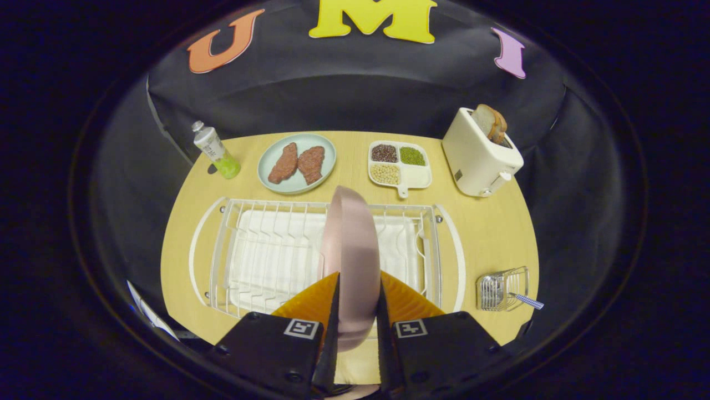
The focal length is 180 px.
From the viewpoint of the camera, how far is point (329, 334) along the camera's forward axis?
0.063 m

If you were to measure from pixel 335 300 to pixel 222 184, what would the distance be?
1.680 feet

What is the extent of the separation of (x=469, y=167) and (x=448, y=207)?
12.6cm

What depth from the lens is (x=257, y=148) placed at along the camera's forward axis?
484 mm

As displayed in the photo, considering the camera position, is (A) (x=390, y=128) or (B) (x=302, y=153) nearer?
(B) (x=302, y=153)

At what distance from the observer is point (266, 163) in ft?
1.416

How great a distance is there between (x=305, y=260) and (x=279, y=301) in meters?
0.114

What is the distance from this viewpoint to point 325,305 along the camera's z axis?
90 millimetres

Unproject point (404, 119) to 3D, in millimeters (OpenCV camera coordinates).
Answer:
(147, -323, 518)

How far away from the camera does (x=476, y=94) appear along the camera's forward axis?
0.367 metres

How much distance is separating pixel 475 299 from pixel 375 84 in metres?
0.672

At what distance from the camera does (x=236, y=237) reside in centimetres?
32.6

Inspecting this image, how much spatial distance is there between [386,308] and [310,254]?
0.872 ft

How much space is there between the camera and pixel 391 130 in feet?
1.865

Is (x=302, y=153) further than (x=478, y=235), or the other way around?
(x=302, y=153)

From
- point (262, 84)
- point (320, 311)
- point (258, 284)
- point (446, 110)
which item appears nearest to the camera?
point (320, 311)

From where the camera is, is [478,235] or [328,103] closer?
[478,235]

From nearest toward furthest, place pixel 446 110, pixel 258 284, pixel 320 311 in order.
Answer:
pixel 320 311 < pixel 258 284 < pixel 446 110

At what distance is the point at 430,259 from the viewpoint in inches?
12.91

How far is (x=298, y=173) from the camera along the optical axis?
16.73 inches

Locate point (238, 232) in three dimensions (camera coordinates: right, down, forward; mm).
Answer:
(-278, 72, 333)

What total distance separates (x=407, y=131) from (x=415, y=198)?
323 mm

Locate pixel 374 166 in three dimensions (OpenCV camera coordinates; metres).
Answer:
(0.035, -0.110, 0.439)
